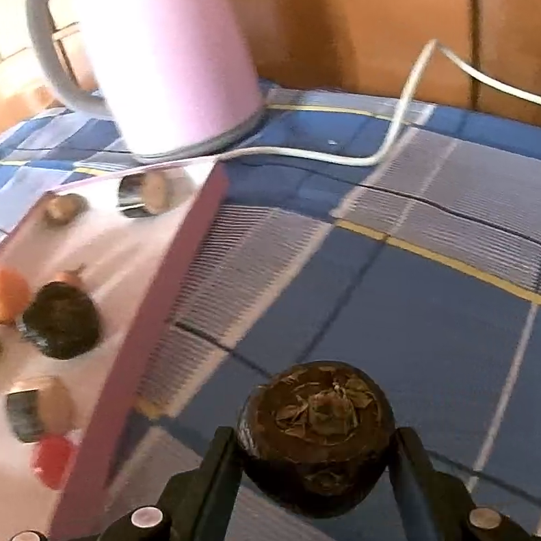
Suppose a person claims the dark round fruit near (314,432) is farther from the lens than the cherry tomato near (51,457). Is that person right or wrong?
wrong
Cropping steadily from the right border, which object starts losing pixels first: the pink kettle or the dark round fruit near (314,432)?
the dark round fruit
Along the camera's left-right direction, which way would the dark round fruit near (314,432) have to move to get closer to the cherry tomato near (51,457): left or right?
left
